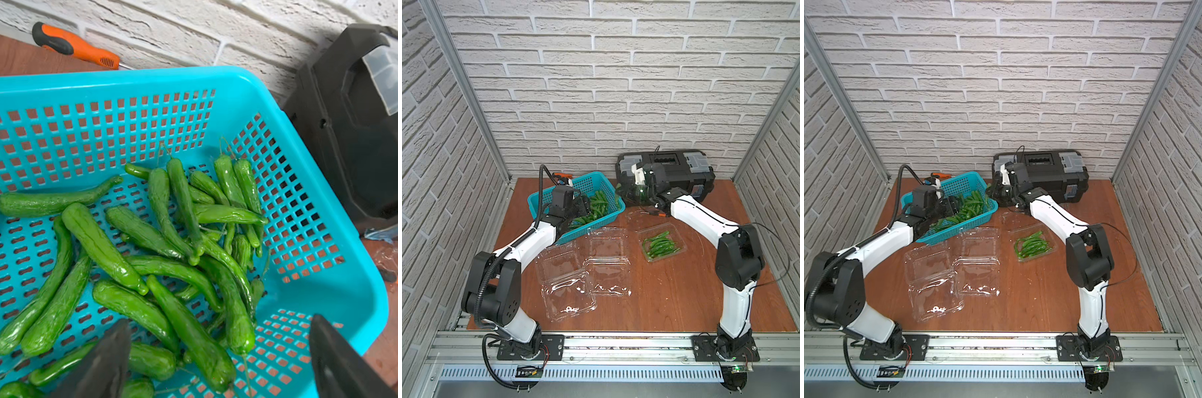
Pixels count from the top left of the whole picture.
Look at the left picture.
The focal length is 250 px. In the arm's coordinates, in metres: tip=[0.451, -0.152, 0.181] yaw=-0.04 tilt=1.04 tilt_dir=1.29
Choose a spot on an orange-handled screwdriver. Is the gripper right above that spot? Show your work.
Orange-handled screwdriver: at (76, 45)
Spot straight below the gripper: (163, 328)
Error right in the picture ≈ -0.142 m
Error up in the picture ≈ 0.293 m
Picture right, in the arm's axes = (cos(yaw), sin(yaw)) = (cos(-0.04), sin(-0.04)) = (0.999, -0.040)
Picture up, in the arm's axes = (-sin(yaw), cos(yaw)) = (0.040, 0.999)
Move = error right * picture right + error up * picture up = -0.142 * (0.999, -0.040) + 0.293 * (0.040, 0.999) = (-0.130, 0.298) m
Target = tip + move = (0.451, -0.152) + (-0.130, 0.298) = (0.321, 0.146) m
Distance to move = sqrt((-0.130)^2 + 0.298^2) = 0.325 m
Lined up (within 0.02 m)? 0.325 >= 0.02, so no
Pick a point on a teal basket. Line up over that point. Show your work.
Teal basket: at (104, 78)
Spot straight below the gripper: (163, 328)
Error right in the picture ≈ -0.078 m
Error up in the picture ≈ 0.154 m
Picture right, in the arm's axes = (cos(yaw), sin(yaw)) = (cos(-0.04), sin(-0.04)) = (0.999, -0.040)
Picture up, in the arm's axes = (-sin(yaw), cos(yaw)) = (0.040, 0.999)
Move = error right * picture right + error up * picture up = -0.078 * (0.999, -0.040) + 0.154 * (0.040, 0.999) = (-0.072, 0.157) m
Target = tip + move = (0.451, -0.152) + (-0.072, 0.157) = (0.379, 0.005) m
Distance to move = sqrt((-0.072)^2 + 0.157^2) = 0.173 m
Lined up to begin with (within 0.02 m)? 0.173 >= 0.02, so no
